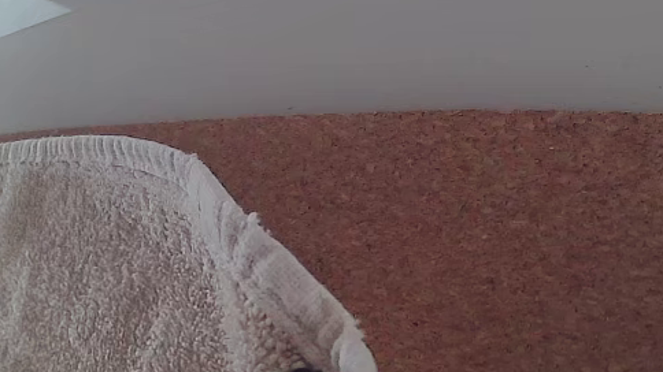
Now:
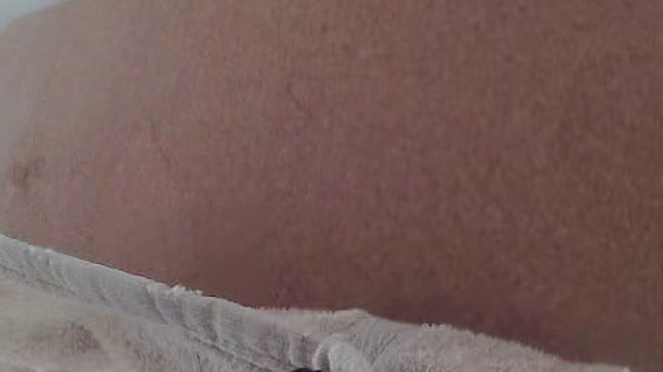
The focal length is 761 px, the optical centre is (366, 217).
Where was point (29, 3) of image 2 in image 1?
out of view
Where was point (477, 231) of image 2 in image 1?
out of view
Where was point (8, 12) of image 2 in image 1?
out of view
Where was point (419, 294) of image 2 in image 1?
out of view
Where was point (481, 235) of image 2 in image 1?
out of view
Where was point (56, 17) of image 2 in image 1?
out of view
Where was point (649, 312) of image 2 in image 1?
out of view
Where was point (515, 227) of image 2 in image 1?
out of view
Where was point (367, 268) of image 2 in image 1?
out of view
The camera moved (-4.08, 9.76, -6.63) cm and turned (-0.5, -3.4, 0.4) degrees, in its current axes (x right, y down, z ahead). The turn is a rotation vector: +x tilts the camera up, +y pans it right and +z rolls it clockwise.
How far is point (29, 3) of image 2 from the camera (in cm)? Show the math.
Match in image 1: out of view, so can't triangulate
Depth ≈ 47.8 cm
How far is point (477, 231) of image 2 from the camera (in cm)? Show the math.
Match in image 1: out of view, so can't triangulate
Depth ≈ 23.1 cm
